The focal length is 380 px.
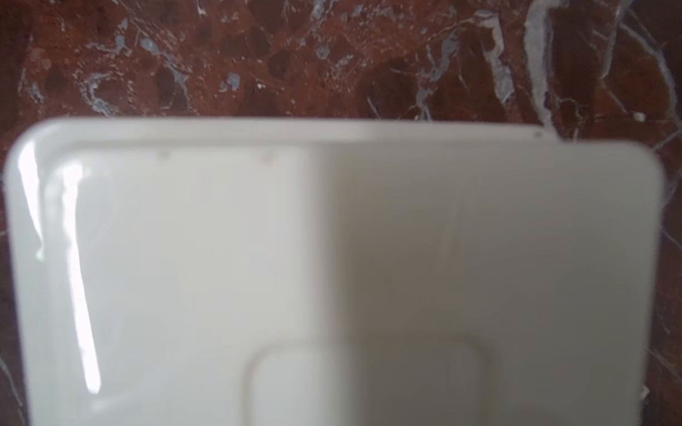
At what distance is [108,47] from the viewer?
14.0 cm

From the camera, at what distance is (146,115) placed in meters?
0.140

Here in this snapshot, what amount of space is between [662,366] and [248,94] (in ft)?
0.618

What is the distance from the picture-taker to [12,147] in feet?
0.430

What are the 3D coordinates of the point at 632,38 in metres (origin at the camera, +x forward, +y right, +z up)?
(0.170, 0.120, 0.067)

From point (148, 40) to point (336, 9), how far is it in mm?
76

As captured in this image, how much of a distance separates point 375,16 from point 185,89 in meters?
0.081

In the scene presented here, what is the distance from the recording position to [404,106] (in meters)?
0.154

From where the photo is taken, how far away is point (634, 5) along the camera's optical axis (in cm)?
17.1

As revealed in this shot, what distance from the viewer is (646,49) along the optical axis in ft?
0.557

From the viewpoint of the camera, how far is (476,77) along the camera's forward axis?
15.9 cm

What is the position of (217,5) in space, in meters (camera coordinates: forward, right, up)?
(0.148, -0.050, 0.077)

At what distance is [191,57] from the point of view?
144mm

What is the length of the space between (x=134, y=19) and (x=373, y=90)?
0.322ft

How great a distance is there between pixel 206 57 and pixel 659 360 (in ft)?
0.682

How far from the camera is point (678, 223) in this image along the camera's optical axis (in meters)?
0.164

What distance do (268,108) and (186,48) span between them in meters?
0.039

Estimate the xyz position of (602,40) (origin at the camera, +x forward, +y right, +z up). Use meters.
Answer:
(0.168, 0.107, 0.066)
